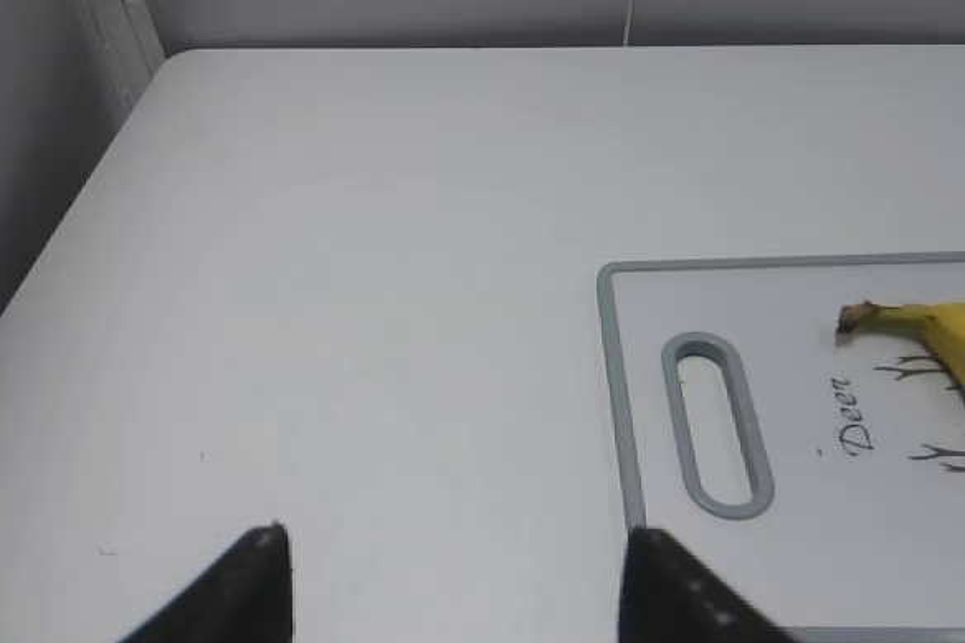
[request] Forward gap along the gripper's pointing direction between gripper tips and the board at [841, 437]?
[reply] about 25.6 cm
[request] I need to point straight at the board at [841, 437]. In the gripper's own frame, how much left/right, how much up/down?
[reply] right 18.8 cm, down 9.4 cm
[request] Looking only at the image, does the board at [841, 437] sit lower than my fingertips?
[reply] no
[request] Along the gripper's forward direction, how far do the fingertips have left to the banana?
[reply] about 29.1 cm
